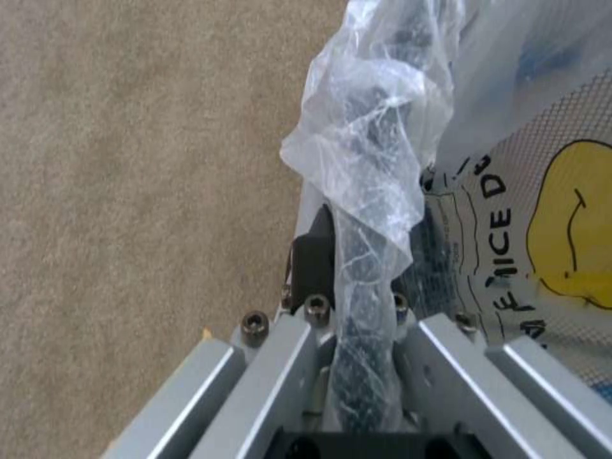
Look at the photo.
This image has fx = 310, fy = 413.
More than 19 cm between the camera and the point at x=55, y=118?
Yep.
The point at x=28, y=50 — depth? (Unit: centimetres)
44.8 cm.
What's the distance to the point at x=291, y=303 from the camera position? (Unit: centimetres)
10.8 cm.
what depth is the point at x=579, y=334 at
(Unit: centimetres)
20.0 cm.
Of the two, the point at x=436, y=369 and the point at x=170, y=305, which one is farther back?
The point at x=170, y=305.
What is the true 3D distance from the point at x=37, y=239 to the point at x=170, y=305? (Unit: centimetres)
17.7 cm.
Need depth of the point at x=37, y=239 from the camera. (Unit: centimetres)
38.0 cm.
